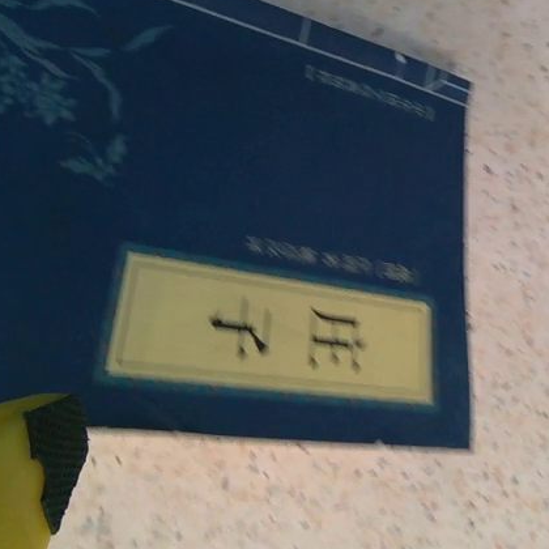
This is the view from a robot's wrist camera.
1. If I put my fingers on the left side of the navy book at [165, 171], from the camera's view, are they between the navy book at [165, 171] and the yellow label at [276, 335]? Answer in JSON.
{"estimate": "no"}
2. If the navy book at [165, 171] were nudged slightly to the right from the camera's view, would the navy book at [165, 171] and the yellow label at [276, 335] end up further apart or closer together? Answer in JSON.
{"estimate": "closer together"}
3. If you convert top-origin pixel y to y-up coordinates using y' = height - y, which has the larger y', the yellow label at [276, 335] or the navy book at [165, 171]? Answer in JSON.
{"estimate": "the navy book"}
